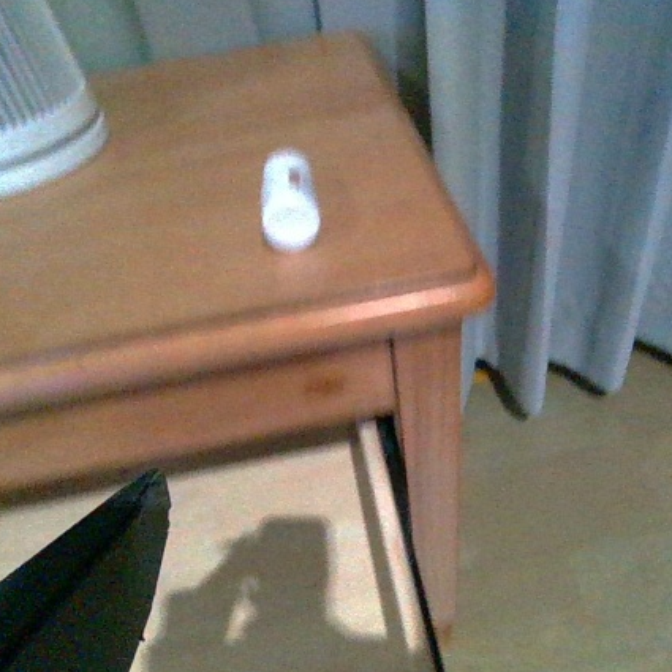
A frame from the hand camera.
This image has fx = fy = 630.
L/R offset to the small white medicine bottle at [286, 203] from the tips? (Unit: metres) Reply in plain English.
Answer:
Maybe 0.051 m to the left.
What is the projected distance from the fingertips to the small white medicine bottle at [286, 203] along the approach direction? (Unit: metres) Reply in plain English.
Answer:
It's 0.246 m.
